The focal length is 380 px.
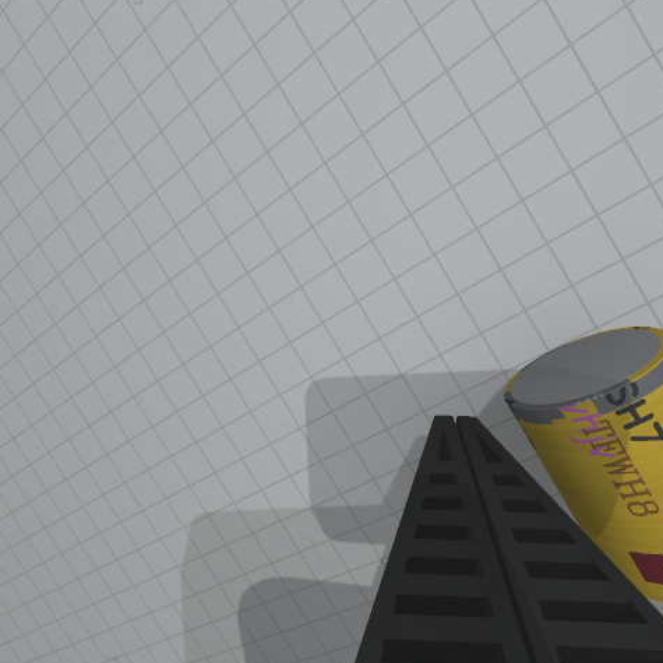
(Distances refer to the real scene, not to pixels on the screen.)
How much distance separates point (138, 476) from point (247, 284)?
0.272ft

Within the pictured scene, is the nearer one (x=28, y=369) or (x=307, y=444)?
(x=307, y=444)

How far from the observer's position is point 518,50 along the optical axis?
0.086 meters

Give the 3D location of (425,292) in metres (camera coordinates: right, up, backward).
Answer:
(0.025, 0.011, -0.102)

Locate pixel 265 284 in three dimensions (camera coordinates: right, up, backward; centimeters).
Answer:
(-1.9, 1.4, -11.4)

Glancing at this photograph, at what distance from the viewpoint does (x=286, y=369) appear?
0.117m

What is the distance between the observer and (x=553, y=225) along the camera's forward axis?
9.0cm

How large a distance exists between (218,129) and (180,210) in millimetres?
26

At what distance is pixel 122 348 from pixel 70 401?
32 mm

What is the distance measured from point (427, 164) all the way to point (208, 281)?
2.80 inches

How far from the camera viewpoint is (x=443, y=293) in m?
0.100

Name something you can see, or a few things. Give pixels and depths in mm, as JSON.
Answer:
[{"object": "battery", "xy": [642, 473], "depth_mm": 65}]

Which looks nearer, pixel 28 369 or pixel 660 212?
pixel 660 212

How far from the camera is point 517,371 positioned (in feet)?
0.325

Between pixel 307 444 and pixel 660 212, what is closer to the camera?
pixel 660 212

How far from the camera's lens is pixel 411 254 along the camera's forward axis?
10.1 cm

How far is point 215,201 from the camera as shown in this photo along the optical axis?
11.3 cm

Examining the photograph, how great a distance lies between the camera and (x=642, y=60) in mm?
80
